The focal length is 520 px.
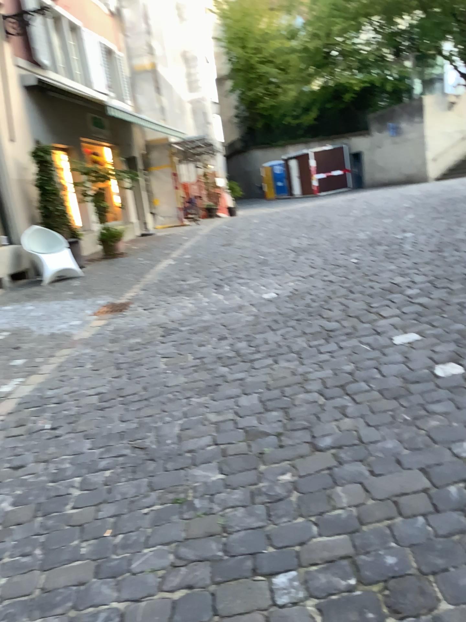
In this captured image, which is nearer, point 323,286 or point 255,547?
point 255,547

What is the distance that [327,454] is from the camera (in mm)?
2186

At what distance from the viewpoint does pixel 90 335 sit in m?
4.77

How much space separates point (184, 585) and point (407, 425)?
1165 millimetres

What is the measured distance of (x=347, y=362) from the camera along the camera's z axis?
10.0ft

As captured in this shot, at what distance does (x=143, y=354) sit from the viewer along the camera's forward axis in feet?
13.0

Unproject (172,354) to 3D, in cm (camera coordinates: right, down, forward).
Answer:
(-44, 38, 384)

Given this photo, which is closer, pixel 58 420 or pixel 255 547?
pixel 255 547

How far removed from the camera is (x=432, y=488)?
6.03 ft

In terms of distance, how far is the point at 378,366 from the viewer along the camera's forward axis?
290 cm

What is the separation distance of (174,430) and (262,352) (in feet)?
3.27

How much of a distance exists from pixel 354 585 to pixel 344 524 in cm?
25

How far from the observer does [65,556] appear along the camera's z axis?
1936mm

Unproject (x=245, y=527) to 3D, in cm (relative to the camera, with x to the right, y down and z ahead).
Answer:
(5, 81, 188)

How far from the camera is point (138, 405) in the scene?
122 inches

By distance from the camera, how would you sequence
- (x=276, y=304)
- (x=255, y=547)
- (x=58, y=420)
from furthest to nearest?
(x=276, y=304), (x=58, y=420), (x=255, y=547)

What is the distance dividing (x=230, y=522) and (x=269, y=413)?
80cm

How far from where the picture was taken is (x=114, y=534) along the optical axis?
6.53 feet

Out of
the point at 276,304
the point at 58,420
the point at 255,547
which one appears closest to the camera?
the point at 255,547

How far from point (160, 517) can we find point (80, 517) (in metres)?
0.37

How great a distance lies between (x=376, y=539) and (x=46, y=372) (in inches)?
120

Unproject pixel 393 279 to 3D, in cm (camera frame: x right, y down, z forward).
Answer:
(141, -22, 449)
